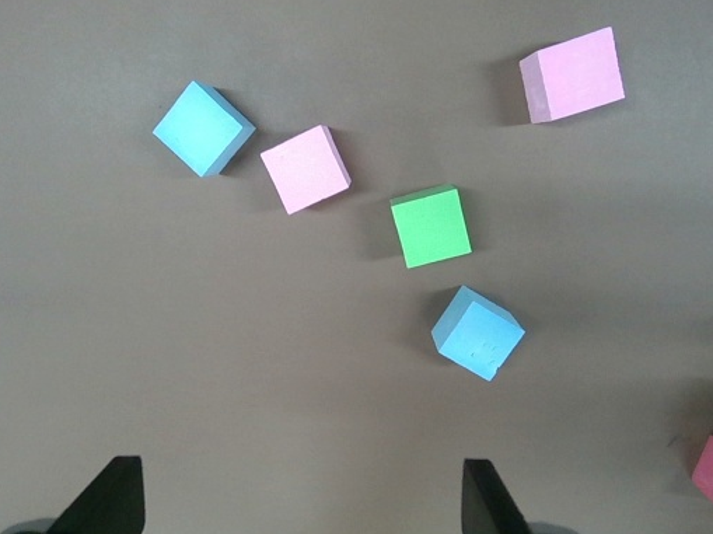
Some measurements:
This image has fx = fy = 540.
The pink block @ (573, 76) appears at a camera distance of 454 mm.
Along the camera's viewing axis, the green block @ (430, 222) is 491 mm out.
Width-wise, the green block @ (430, 222) comes in at 60 mm.
